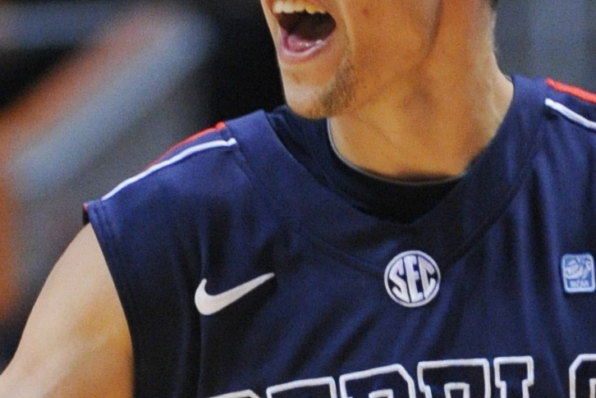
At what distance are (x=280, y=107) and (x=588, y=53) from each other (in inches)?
488

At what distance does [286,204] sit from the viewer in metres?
5.62

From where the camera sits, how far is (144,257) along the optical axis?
5.48 m

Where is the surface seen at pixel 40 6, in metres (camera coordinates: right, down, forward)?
(-1.26, -0.94, 19.36)

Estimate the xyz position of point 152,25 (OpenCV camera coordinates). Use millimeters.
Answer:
(-686, -820, 18657)

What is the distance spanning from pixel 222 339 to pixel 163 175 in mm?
299

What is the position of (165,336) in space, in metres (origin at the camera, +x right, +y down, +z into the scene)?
(-0.18, 0.19, 5.47)

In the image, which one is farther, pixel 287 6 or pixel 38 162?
pixel 38 162

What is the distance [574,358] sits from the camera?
5.39m

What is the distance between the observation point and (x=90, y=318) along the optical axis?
541cm

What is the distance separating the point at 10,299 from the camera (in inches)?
693

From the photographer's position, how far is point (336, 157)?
5.70 m

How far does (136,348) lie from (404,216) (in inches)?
17.1

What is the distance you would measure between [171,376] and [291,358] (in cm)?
18

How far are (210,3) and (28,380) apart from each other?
13.3 metres

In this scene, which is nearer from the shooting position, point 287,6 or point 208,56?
point 287,6

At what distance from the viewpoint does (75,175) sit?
18.1 meters

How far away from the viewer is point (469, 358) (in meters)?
5.40

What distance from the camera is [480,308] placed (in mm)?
5464

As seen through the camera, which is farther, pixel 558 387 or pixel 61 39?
pixel 61 39

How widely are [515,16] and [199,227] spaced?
1294 cm
